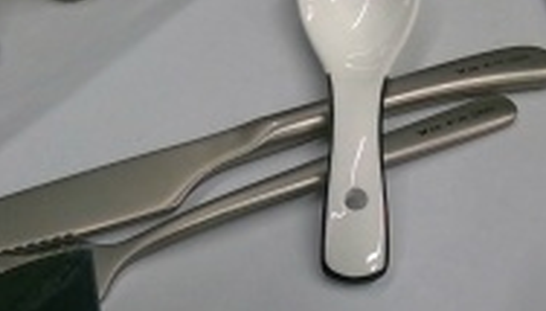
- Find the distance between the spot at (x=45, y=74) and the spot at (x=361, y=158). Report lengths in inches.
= 4.3
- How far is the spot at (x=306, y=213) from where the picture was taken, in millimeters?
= 177
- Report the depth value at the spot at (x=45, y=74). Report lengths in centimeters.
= 21.7
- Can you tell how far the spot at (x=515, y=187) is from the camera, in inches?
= 7.1
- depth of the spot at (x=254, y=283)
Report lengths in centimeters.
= 16.2
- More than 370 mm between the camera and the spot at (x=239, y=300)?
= No
